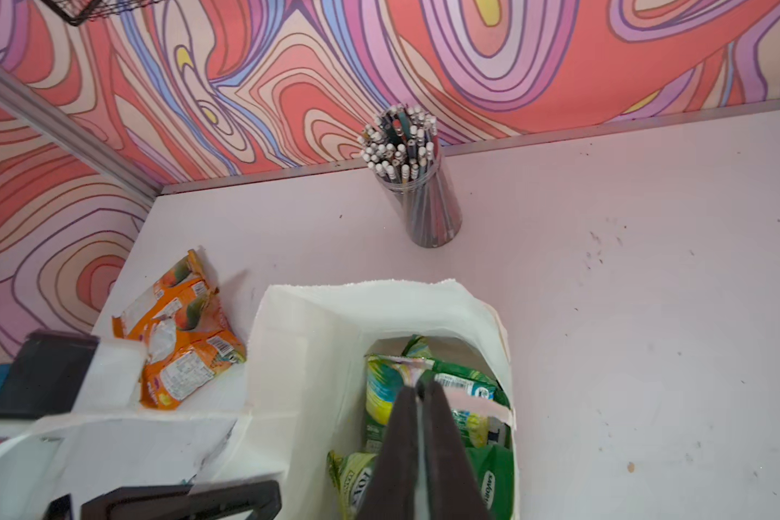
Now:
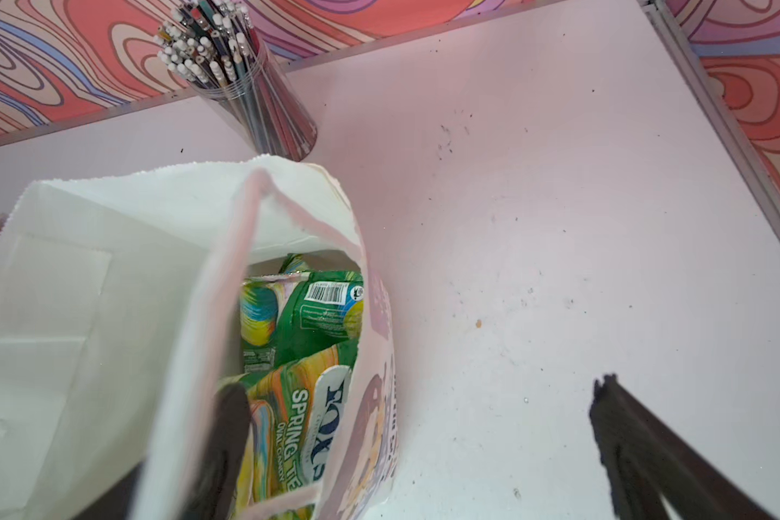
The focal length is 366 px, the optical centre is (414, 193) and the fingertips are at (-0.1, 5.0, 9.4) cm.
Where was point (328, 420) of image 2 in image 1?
out of view
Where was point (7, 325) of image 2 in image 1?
[262, 405]
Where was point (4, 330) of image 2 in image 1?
[260, 409]
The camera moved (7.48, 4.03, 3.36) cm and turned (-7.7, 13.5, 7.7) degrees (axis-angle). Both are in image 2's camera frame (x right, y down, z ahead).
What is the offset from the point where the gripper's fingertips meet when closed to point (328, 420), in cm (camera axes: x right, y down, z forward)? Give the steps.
Match in image 1: out of view, so can't triangulate
Depth by eye ≈ 27.7 cm
Right of the camera ≈ -6.4 cm
Down from the camera ≈ 16.0 cm
Offset = (right, down, depth) - fingertips = (-6.4, 16.0, 27.7) - (-0.1, 5.0, 9.4) = (-6.3, 11.0, 18.3) cm
Would the fingertips close on that exact spot? no
